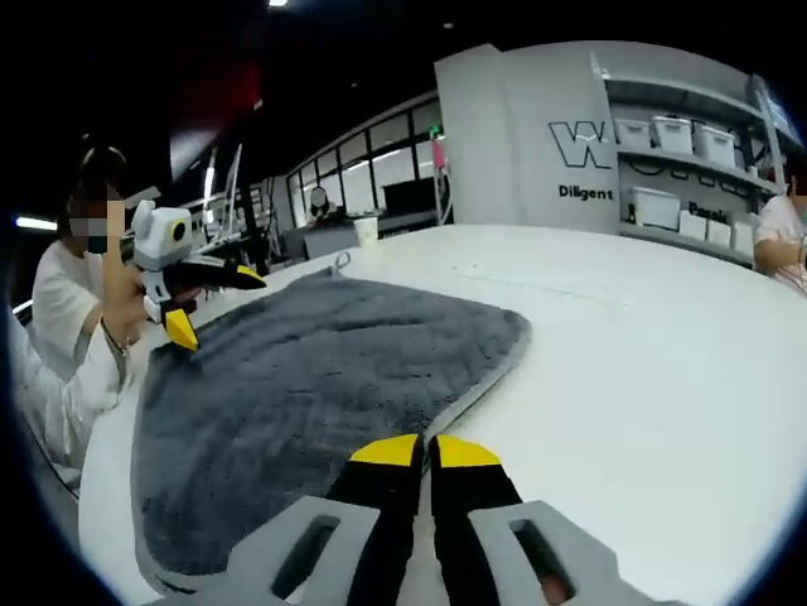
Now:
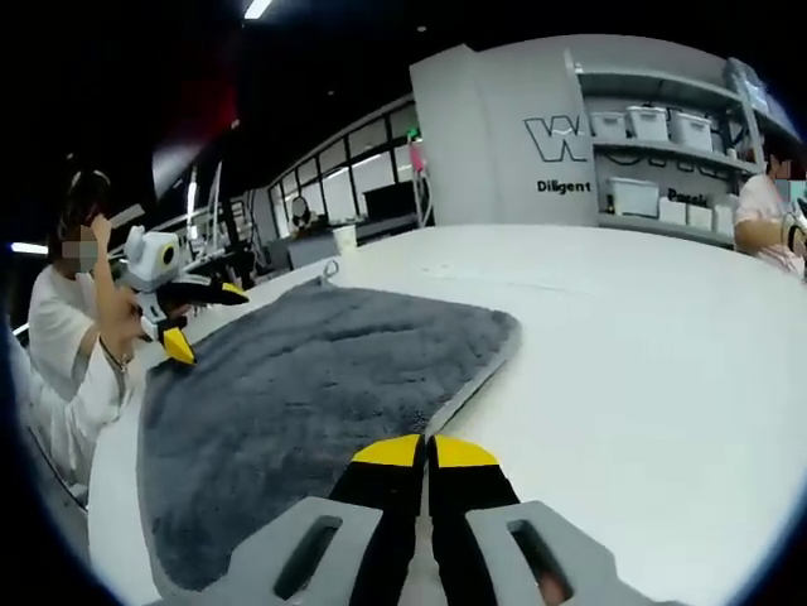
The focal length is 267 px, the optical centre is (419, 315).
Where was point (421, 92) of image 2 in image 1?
[445, 90]
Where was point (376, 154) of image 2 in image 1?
[397, 149]
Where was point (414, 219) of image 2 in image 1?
[433, 215]
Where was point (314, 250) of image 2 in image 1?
[331, 241]
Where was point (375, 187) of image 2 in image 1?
[394, 182]
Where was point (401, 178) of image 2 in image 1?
[422, 174]
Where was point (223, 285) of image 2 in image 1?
[238, 268]
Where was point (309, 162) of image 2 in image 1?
[329, 153]
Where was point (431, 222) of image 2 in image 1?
[451, 220]
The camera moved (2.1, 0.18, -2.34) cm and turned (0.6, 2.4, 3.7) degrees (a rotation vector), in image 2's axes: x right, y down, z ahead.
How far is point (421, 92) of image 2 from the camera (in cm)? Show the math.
In image 1: (445, 90)
Lens distortion: too large to triangulate
Depth ≈ 214.3 cm
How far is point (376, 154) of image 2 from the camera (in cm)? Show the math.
In image 1: (397, 149)
Lens distortion: too large to triangulate
Depth ≈ 368.8 cm
